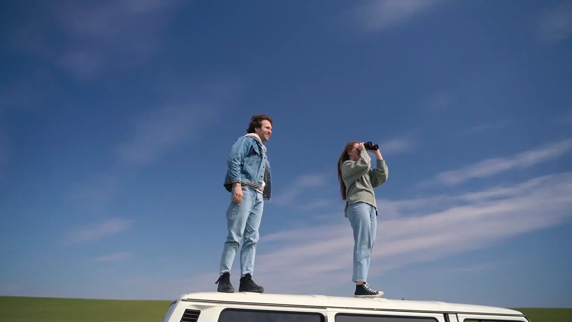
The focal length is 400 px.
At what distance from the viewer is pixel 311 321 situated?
505 cm

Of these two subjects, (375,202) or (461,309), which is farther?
(375,202)

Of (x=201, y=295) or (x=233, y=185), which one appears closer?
(x=201, y=295)

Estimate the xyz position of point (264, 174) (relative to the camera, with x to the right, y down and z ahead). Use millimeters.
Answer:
(-404, 246, 7496)

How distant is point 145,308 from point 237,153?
17.3 metres

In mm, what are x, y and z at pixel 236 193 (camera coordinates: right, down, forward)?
(-830, 552, 6758)

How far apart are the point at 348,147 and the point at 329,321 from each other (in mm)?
4311

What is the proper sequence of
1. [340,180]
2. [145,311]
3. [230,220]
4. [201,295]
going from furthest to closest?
[145,311]
[340,180]
[230,220]
[201,295]

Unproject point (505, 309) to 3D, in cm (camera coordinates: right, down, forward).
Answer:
(314, 212, 576)

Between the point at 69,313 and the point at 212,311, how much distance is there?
2015 cm

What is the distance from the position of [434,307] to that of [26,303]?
2540 cm

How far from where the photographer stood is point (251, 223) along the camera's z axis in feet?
23.2

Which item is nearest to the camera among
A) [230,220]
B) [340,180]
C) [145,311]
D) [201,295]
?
[201,295]

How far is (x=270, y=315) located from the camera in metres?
4.98

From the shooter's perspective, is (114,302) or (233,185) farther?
(114,302)

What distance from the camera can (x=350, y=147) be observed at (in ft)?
28.1

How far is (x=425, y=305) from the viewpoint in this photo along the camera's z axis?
5621 millimetres

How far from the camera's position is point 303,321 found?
5035mm

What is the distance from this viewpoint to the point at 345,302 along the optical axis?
5293 mm

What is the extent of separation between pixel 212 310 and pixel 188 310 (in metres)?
0.30

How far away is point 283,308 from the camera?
198 inches

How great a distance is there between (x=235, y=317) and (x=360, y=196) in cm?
370

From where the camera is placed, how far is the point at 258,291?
6.41 meters
